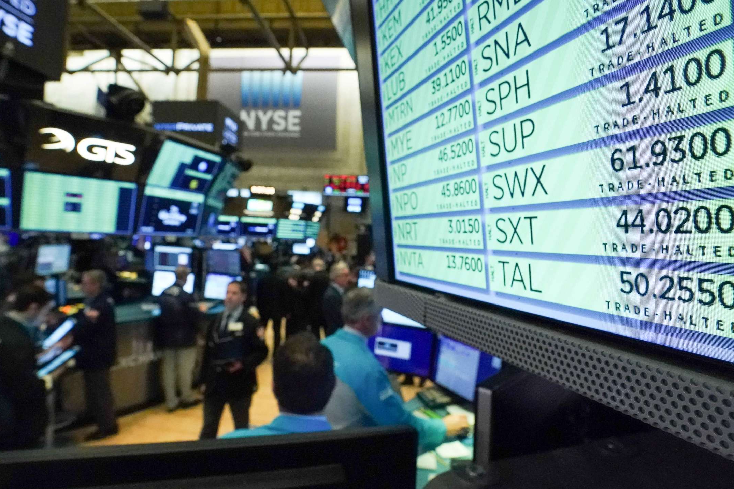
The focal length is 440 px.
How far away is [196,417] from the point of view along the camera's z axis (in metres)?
5.30

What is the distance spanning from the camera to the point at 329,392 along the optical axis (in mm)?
1933

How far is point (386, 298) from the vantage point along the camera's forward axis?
143 centimetres

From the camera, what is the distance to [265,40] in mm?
12988

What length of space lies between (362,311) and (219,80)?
42.5ft

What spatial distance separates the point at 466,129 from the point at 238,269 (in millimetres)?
6788

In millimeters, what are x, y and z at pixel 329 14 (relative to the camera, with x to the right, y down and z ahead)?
(-199, -1222, 2329)

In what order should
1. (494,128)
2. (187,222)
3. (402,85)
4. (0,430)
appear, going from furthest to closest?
(187,222) > (0,430) > (402,85) > (494,128)

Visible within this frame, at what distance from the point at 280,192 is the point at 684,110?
11956mm

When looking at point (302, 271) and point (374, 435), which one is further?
point (302, 271)

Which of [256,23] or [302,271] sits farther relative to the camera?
[256,23]

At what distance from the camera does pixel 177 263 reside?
22.5 feet

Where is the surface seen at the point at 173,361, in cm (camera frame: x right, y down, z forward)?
(-235, 142, 543)

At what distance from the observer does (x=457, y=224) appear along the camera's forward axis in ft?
3.34

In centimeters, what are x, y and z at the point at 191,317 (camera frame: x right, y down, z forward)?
(-213, 88, 542)

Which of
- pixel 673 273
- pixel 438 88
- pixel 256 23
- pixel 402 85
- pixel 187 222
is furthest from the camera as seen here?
pixel 256 23

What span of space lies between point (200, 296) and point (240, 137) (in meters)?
4.18

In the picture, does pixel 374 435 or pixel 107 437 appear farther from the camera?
pixel 107 437

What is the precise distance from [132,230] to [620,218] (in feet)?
13.5

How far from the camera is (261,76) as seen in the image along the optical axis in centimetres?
1319

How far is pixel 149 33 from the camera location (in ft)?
39.9

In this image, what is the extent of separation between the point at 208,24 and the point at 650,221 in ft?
43.4

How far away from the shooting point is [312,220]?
39.8 feet
